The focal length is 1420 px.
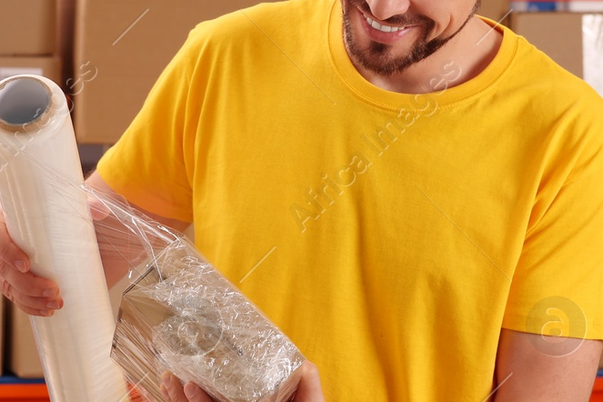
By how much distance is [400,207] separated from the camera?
1.39 m

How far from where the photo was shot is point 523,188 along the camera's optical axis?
4.55 ft

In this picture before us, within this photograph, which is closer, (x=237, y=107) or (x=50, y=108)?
(x=50, y=108)

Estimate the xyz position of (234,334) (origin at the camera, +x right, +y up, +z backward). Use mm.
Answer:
(-55, -110, -1186)

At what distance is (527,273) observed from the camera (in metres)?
1.38

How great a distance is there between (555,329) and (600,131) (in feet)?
0.67

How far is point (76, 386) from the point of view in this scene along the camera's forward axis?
1.35m

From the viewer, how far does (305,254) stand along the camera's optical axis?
1.39 metres

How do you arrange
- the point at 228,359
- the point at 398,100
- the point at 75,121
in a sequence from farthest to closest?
the point at 75,121, the point at 398,100, the point at 228,359

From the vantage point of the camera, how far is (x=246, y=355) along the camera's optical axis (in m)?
1.18

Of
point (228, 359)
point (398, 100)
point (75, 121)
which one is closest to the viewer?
point (228, 359)

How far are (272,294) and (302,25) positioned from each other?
28cm

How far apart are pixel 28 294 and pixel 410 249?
0.36 m

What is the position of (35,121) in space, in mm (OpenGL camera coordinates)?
(-222, 67, -1198)

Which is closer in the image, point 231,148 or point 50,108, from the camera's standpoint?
point 50,108

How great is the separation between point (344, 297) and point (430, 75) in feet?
0.78

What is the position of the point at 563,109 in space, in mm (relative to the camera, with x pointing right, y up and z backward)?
(261, 91, -1403)

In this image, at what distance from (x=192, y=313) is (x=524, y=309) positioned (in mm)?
352

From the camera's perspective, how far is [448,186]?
1.39 m

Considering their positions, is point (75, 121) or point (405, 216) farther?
point (75, 121)

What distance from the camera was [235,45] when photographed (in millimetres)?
1452

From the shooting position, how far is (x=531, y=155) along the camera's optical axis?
1.40 metres

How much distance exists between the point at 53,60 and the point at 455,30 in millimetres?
1364
